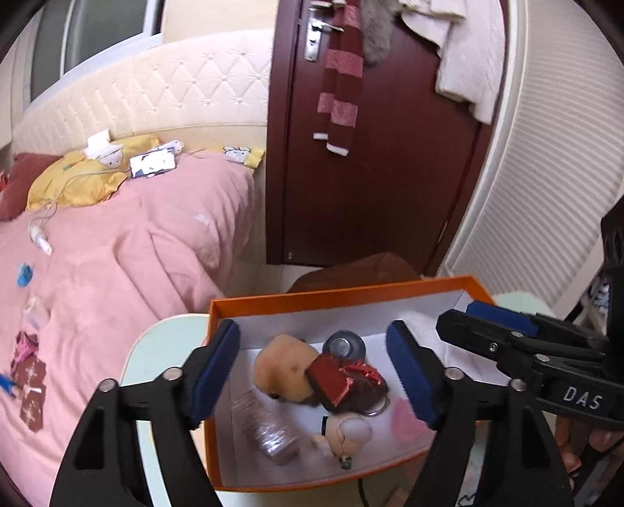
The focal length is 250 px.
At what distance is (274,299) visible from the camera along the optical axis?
169 millimetres

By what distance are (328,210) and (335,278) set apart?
287 millimetres

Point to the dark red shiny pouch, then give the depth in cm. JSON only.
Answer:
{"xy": [345, 384], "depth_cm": 14.1}

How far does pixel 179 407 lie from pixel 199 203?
0.489 metres

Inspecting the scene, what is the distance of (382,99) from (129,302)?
82.1 cm

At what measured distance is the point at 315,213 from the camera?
0.914 m

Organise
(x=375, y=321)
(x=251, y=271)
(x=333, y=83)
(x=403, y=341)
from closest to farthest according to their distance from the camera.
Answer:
1. (x=403, y=341)
2. (x=375, y=321)
3. (x=333, y=83)
4. (x=251, y=271)

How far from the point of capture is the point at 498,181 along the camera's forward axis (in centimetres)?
69.1

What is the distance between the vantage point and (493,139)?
0.655m

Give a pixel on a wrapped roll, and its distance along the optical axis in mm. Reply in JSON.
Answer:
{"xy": [269, 428], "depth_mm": 124}

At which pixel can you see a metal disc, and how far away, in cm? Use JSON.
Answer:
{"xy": [345, 344], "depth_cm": 18.9}

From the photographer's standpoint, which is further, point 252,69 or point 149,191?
point 252,69

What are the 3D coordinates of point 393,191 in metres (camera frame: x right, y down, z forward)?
(0.295, -0.228, 0.846)

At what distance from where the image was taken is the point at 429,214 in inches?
35.34

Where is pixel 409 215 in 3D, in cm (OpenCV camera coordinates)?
(38.2, -15.1, 90.5)

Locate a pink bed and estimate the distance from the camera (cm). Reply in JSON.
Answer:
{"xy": [113, 272], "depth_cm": 29.7}

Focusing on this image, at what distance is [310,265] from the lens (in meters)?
1.069

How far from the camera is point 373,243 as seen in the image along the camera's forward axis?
0.991m

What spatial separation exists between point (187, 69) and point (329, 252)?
903mm

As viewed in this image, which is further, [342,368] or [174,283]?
[174,283]

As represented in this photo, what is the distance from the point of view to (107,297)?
266 mm

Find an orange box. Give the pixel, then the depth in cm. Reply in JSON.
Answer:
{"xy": [337, 298], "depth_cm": 18.1}

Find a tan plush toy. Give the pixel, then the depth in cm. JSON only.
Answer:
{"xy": [281, 366], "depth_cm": 16.1}
